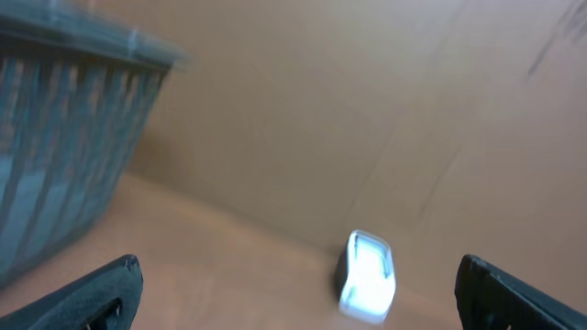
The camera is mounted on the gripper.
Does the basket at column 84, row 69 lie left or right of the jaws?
Left.
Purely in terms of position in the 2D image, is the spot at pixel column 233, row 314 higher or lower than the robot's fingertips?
Lower.
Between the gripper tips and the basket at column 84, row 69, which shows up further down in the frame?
The gripper tips.
